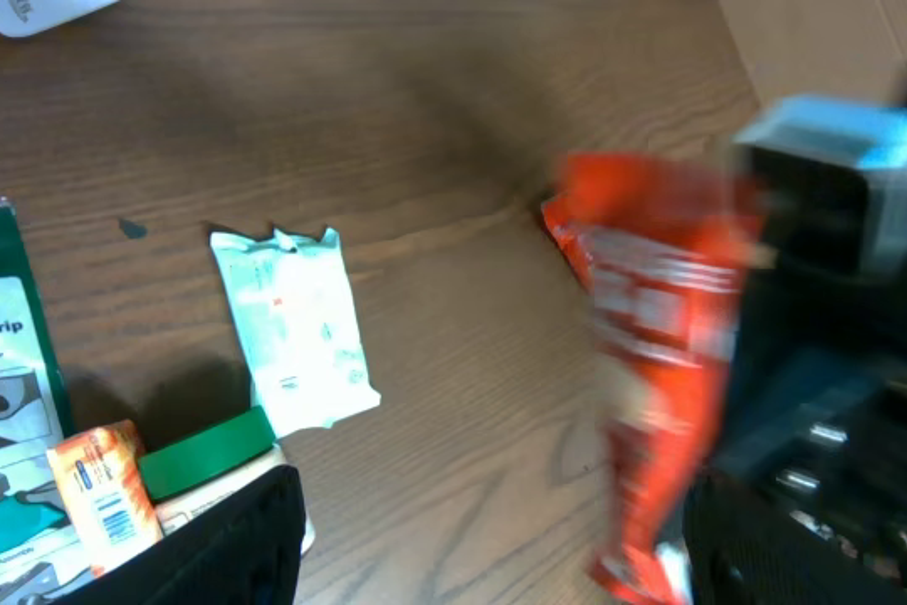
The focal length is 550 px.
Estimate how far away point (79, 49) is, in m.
0.328
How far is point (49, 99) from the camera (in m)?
0.314
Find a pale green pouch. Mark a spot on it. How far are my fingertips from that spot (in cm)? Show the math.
Where the fingertips would meet: at (485, 496), depth ≈ 9.5 cm
Pale green pouch: at (283, 271), depth ≈ 34.6 cm
Forward = object depth − fingertip depth = 34.6 − 9.5 = 25.1 cm
Right of the fingertips ≈ -13.1 cm
Down from the fingertips ≈ -5.4 cm
Distance = √(forward² + right² + down²) = √(25.1² + (-13.1)² + (-5.4)²) = 28.8 cm
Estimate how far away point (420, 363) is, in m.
0.412
